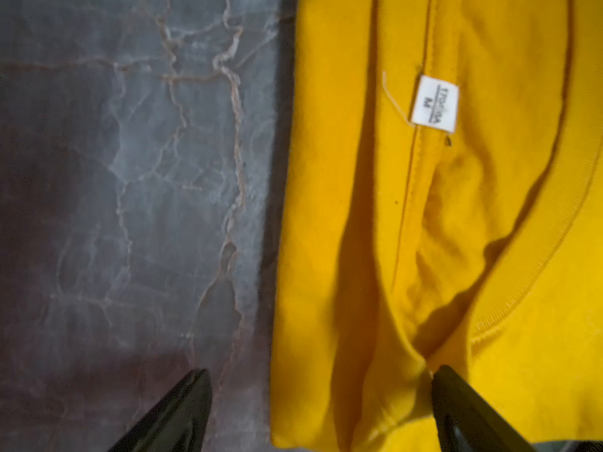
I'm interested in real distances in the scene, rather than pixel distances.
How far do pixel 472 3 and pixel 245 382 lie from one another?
0.504 ft

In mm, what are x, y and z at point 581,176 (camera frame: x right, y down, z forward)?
(109, -18, 99)

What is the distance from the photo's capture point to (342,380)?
0.101 meters

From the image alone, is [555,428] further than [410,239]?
Yes

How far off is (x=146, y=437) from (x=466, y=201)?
4.57 inches

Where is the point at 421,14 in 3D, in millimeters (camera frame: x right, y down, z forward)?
(39, -63, 84)

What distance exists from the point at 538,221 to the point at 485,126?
42 mm

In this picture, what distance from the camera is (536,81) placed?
0.091 m

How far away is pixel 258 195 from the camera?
98mm

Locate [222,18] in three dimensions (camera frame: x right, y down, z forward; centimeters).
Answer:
(-2.4, -5.9, 8.5)

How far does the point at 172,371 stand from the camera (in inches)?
4.29

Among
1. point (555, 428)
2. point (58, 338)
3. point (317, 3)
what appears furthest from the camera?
point (555, 428)

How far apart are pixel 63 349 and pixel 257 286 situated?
2.72 inches

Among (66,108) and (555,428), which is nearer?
(66,108)

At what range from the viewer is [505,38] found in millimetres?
88

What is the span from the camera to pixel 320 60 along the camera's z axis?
8.4 centimetres

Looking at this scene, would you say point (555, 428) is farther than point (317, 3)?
Yes

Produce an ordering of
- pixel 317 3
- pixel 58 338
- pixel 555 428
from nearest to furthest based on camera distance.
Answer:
pixel 317 3, pixel 58 338, pixel 555 428

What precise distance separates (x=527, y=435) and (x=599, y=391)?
42 mm

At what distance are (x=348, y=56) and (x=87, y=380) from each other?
13.9 centimetres

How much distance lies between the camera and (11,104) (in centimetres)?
8.4

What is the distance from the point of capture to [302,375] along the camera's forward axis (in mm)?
101

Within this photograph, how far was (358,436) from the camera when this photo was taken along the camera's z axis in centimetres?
9.3
